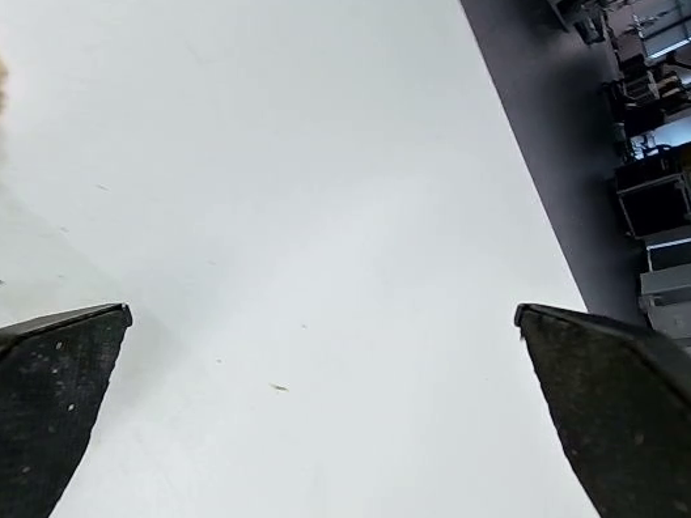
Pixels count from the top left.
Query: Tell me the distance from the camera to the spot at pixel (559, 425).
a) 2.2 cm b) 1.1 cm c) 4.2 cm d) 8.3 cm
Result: d)
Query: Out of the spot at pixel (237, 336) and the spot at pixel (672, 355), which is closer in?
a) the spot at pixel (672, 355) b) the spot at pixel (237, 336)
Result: a)
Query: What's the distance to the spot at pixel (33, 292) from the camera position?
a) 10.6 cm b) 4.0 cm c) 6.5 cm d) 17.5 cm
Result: a)
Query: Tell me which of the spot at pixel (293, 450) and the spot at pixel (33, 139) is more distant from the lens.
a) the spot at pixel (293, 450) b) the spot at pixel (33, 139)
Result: a)
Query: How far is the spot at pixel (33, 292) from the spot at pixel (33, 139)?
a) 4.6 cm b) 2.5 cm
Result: a)
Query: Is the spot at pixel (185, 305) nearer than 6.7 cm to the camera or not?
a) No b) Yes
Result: a)
